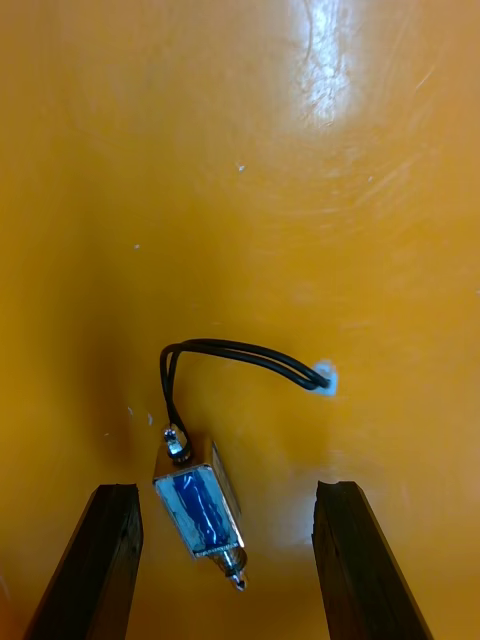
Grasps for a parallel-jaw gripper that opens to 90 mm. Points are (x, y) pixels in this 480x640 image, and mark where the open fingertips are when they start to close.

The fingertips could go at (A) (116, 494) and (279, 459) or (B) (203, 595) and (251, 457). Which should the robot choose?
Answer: A

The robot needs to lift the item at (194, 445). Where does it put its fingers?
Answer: [[148, 520], [272, 479]]

